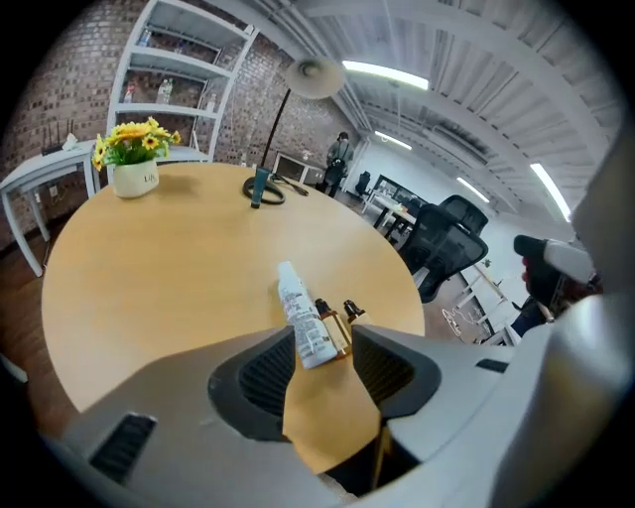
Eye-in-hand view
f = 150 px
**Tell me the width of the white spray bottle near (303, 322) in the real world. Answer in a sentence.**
My estimate is 3.6 centimetres.

